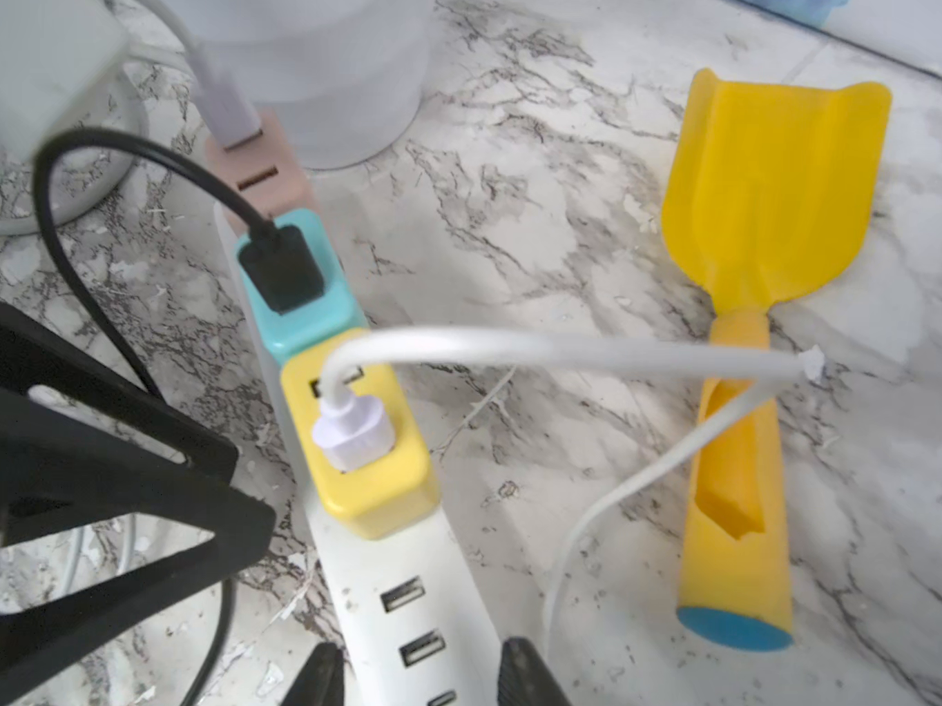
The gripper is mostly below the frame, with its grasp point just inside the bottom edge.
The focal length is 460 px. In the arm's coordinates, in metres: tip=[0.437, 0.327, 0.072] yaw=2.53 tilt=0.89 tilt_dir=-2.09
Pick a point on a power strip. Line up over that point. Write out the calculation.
Power strip: at (452, 591)
Going straight down, the gripper lands at: (426, 661)
Gap right in the image ≈ 0.008 m
Gap up in the image ≈ 0.018 m
Image right, in the arm's axes = (cos(yaw), sin(yaw)) = (cos(2.53), sin(2.53)) = (-0.819, 0.574)
Image up, in the arm's axes = (-sin(yaw), cos(yaw)) = (-0.574, -0.819)
Move = gap right · image right + gap up · image up = 0.008 · (-0.819, 0.574) + 0.018 · (-0.574, -0.819) = (-0.017, -0.010) m
Target = tip + move = (0.437, 0.327) + (-0.017, -0.010) = (0.420, 0.317) m
Length of the move = √((-0.017)² + (-0.010)²) = 0.01972 m
Already lined up (within 0.02 m)? 0.01972 < 0.02, so yes
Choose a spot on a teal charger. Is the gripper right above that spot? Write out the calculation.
Teal charger: at (273, 332)
Going straight down, the gripper lands at: (426, 661)
Gap right in the image ≈ -0.034 m
Gap up in the image ≈ 0.071 m
Image right, in the arm's axes = (cos(yaw), sin(yaw)) = (cos(2.53), sin(2.53)) = (-0.819, 0.574)
Image up, in the arm's axes = (-sin(yaw), cos(yaw)) = (-0.574, -0.819)
Move = gap right · image right + gap up · image up = -0.034 · (-0.819, 0.574) + 0.071 · (-0.574, -0.819) = (-0.013, -0.078) m
Target = tip + move = (0.437, 0.327) + (-0.013, -0.078) = (0.424, 0.249) m
Length of the move = √((-0.013)² + (-0.078)²) = 0.079 m
Lined up (within 0.02 m)? 0.079 ≥ 0.02, so no
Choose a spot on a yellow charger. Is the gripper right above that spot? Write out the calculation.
Yellow charger: at (373, 488)
Going straight down, the gripper lands at: (426, 661)
Gap right in the image ≈ -0.007 m
Gap up in the image ≈ 0.033 m
Image right, in the arm's axes = (cos(yaw), sin(yaw)) = (cos(2.53), sin(2.53)) = (-0.819, 0.574)
Image up, in the arm's axes = (-sin(yaw), cos(yaw)) = (-0.574, -0.819)
Move = gap right · image right + gap up · image up = -0.007 · (-0.819, 0.574) + 0.033 · (-0.574, -0.819) = (-0.013, -0.031) m
Target = tip + move = (0.437, 0.327) + (-0.013, -0.031) = (0.424, 0.296) m
Length of the move = √((-0.013)² + (-0.031)²) = 0.034 m
Lined up (within 0.02 m)? 0.034 ≥ 0.02, so no
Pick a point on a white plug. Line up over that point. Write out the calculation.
White plug: at (353, 432)
Going straight down, the gripper lands at: (426, 661)
Gap right in the image ≈ -0.008 m
Gap up in the image ≈ 0.039 m
Image right, in the arm's axes = (cos(yaw), sin(yaw)) = (cos(2.53), sin(2.53)) = (-0.819, 0.574)
Image up, in the arm's axes = (-sin(yaw), cos(yaw)) = (-0.574, -0.819)
Move = gap right · image right + gap up · image up = -0.008 · (-0.819, 0.574) + 0.039 · (-0.574, -0.819) = (-0.016, -0.037) m
Target = tip + move = (0.437, 0.327) + (-0.016, -0.037) = (0.421, 0.290) m
Length of the move = √((-0.016)² + (-0.037)²) = 0.040 m
Already lined up (within 0.02 m)? 0.040 ≥ 0.02, so no
